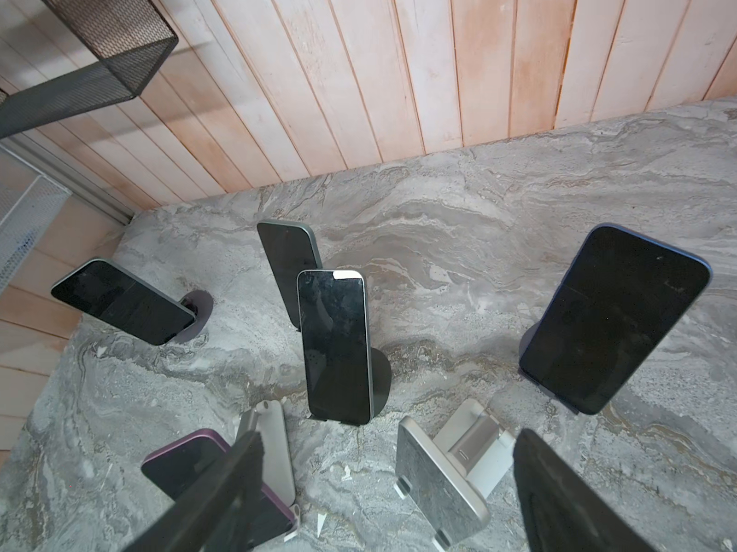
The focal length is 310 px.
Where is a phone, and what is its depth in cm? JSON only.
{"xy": [634, 282], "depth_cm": 21.4}
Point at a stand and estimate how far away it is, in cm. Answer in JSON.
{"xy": [198, 301], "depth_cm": 51.9}
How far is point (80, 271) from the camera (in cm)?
35.9
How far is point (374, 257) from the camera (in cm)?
45.6
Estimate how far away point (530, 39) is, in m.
0.39
